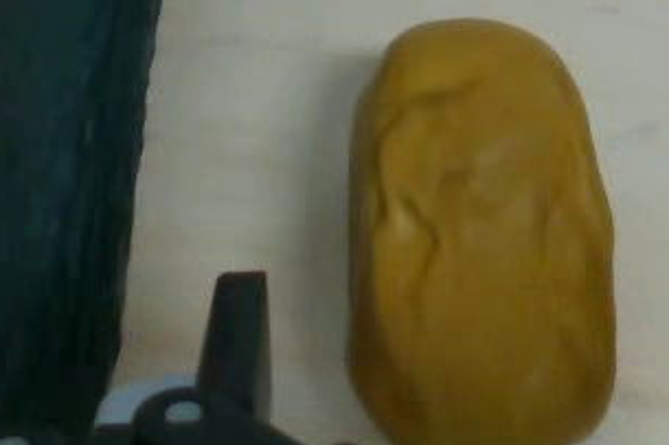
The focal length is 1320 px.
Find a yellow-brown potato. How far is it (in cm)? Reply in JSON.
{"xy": [483, 358], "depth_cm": 24.3}
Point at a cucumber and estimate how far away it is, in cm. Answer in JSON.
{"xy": [29, 321], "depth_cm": 25.7}
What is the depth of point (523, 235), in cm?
24.9
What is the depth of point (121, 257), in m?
0.276
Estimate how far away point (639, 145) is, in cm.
30.8
